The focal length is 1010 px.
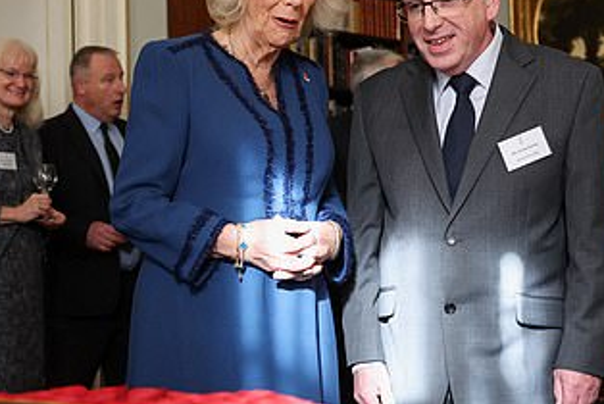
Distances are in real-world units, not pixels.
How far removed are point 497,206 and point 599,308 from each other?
261mm

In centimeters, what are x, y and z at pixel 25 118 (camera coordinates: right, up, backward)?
(-107, 32, -389)

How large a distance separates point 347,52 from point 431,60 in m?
3.84

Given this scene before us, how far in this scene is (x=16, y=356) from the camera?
355 centimetres

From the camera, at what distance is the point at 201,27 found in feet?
15.9

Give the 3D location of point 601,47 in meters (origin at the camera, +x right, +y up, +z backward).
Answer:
(1.75, 0.90, -6.08)

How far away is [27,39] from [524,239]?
11.8ft

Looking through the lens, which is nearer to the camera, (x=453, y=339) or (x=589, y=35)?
(x=453, y=339)

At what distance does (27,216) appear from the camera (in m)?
3.48

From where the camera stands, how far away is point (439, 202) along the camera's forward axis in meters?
1.92

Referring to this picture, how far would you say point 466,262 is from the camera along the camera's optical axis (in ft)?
6.16

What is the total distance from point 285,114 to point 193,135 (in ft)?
0.66

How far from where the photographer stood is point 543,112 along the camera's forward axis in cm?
191

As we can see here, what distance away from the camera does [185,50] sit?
6.55 feet

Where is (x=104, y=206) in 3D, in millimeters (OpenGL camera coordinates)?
(-749, -18, -3804)

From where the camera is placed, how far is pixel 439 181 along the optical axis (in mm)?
1924

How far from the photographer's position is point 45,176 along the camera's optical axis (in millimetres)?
3493

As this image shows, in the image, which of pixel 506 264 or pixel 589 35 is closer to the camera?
pixel 506 264

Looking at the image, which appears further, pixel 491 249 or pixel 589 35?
pixel 589 35

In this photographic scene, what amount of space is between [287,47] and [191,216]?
48 centimetres

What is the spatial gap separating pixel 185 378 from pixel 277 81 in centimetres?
63
